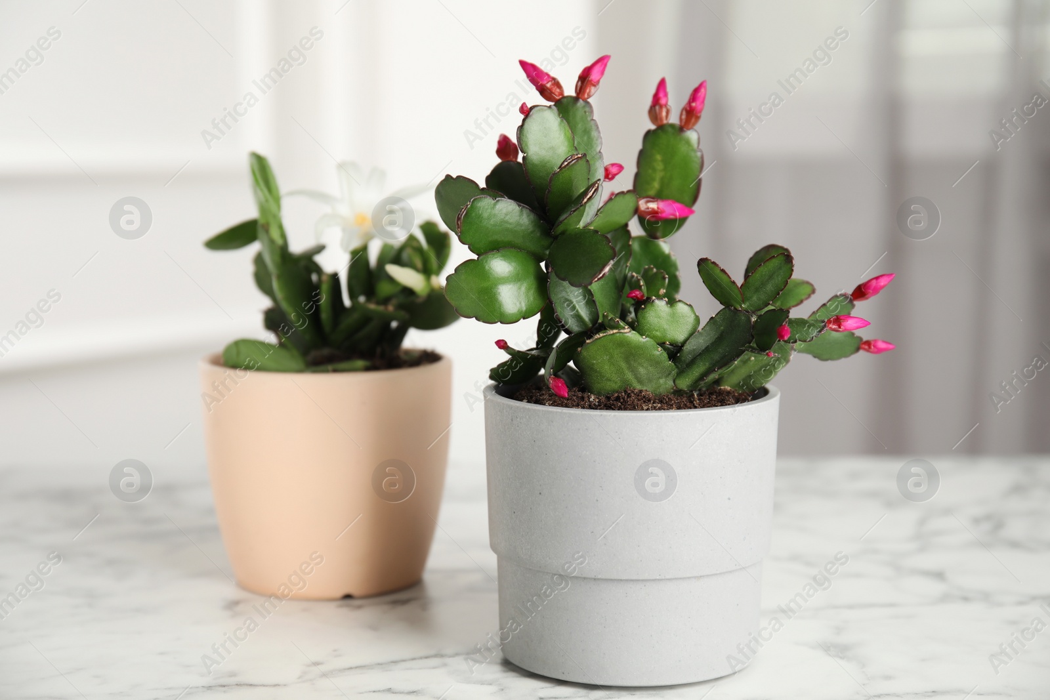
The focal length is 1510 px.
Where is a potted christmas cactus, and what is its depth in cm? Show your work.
Pixel: (624, 397)
Opposite edges: (598, 61), (655, 680)
Size in pixels = √((655 - 598)² + (680 - 61)²) = 622 px
True size ≈ 27.2 cm
Depth = focal length × true size / size in pixels = 1510 × 27.2 / 622 = 66.0 cm
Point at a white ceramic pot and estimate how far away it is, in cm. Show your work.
Pixel: (628, 537)
Opposite edges: (500, 619), (775, 443)
Size in pixels = √((775 - 500)² + (619 - 443)²) = 326 px
True size ≈ 14.3 cm
Depth = focal length × true size / size in pixels = 1510 × 14.3 / 326 = 66.2 cm
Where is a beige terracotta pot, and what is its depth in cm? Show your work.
Pixel: (327, 474)
Opposite edges: (209, 472), (444, 479)
Size in pixels = √((444 - 209)² + (479 - 472)²) = 235 px
True size ≈ 12.1 cm
Depth = focal length × true size / size in pixels = 1510 × 12.1 / 235 = 77.7 cm
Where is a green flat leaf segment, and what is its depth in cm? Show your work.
Pixel: (498, 287)
Opposite edges: (445, 292), (545, 283)
Size in pixels = √((545 - 445)² + (292 - 283)²) = 100 px
True size ≈ 4.3 cm
Depth = focal length × true size / size in pixels = 1510 × 4.3 / 100 = 64.9 cm
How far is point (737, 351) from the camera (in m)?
0.661
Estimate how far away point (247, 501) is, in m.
0.779
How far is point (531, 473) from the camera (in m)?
0.666
